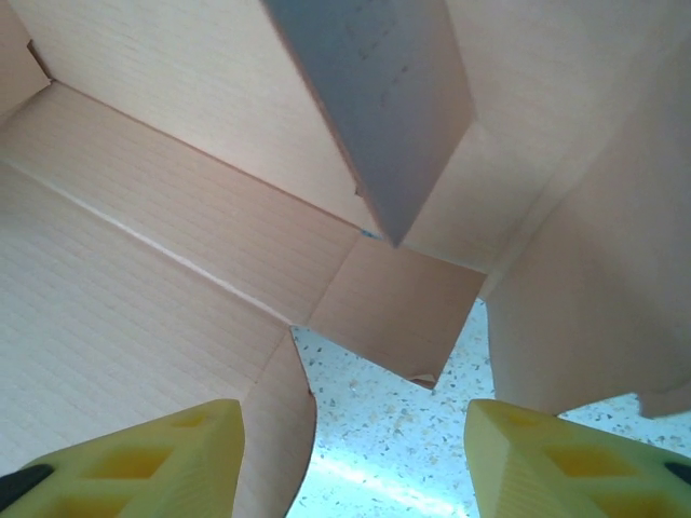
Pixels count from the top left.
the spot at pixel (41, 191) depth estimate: 6 in.
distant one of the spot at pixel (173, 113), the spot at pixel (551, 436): The spot at pixel (173, 113).
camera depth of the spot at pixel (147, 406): 5 in.
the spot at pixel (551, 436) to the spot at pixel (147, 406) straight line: 4 in.
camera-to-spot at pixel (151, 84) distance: 6 in.
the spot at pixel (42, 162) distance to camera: 6 in.
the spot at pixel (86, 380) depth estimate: 5 in.
